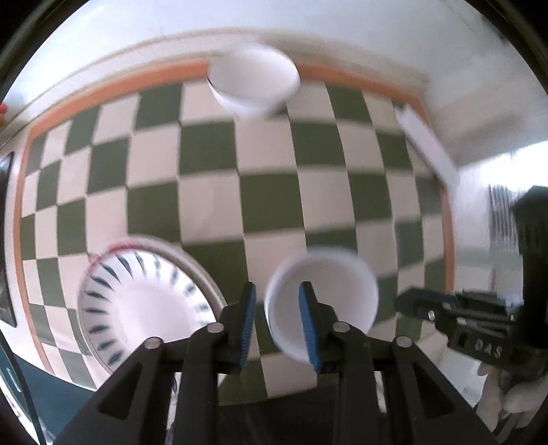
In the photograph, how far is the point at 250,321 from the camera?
0.306ft

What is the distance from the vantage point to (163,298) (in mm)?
200

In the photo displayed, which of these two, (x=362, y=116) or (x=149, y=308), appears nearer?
(x=149, y=308)

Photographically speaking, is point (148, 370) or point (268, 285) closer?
point (148, 370)

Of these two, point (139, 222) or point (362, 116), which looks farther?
point (362, 116)

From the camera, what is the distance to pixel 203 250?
0.767 feet

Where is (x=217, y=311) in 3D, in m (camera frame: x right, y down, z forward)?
(-0.057, 0.077, 0.190)

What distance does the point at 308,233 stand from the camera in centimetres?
26.1

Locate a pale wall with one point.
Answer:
[343,24]

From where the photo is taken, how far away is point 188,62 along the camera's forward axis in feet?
0.790

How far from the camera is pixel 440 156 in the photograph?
30.7cm

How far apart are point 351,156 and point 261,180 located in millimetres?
142

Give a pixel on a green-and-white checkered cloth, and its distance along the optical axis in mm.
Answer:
(212, 192), 240 mm

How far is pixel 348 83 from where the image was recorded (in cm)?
29.6

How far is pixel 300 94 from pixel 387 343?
0.330 meters

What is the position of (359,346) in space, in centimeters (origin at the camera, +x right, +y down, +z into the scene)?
(3.1, 4.2, 6.5)

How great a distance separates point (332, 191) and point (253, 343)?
0.223 metres

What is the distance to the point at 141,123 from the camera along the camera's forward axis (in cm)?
22.4

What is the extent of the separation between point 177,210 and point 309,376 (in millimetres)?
286
